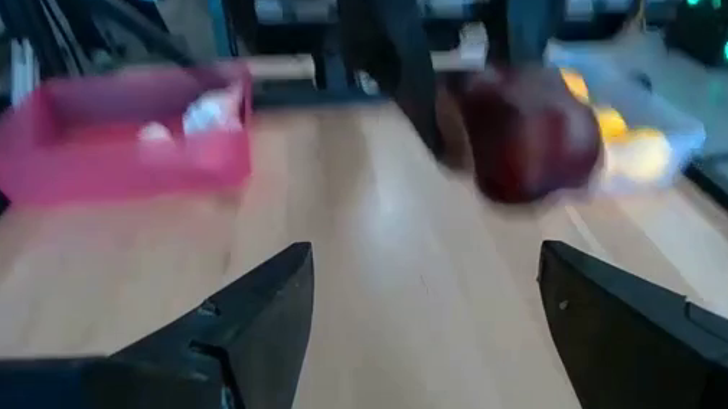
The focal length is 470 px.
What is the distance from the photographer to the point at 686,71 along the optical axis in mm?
2943

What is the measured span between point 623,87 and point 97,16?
2.121 ft

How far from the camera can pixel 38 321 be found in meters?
0.369

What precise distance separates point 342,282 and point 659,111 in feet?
1.308

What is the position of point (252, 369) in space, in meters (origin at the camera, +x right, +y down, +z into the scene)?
(-0.017, 0.025, 0.072)

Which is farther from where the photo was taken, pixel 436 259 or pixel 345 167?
pixel 345 167

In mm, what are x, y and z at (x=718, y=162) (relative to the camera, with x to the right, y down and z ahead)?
(1643, -197, 2094)

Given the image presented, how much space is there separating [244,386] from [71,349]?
348mm

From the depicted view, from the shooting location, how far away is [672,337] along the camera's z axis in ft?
0.205

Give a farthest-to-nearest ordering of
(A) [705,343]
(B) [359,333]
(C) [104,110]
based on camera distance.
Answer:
(C) [104,110]
(B) [359,333]
(A) [705,343]

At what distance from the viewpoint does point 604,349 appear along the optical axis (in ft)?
0.259

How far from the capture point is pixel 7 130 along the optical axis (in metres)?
0.497

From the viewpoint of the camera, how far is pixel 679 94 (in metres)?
2.671

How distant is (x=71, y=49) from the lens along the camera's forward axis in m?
0.589

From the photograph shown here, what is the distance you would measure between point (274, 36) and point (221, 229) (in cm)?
27.1

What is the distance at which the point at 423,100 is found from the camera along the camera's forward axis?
0.166 meters

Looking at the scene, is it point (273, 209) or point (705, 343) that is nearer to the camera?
point (705, 343)

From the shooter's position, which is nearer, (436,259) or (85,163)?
(436,259)

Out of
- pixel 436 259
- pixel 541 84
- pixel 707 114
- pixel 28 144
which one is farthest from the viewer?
pixel 707 114

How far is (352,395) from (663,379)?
27.1 cm

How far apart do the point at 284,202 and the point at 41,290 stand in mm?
217

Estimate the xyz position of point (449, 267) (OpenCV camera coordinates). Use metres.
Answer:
(0.073, 0.053, 0.400)

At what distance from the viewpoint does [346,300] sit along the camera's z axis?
1.234 feet
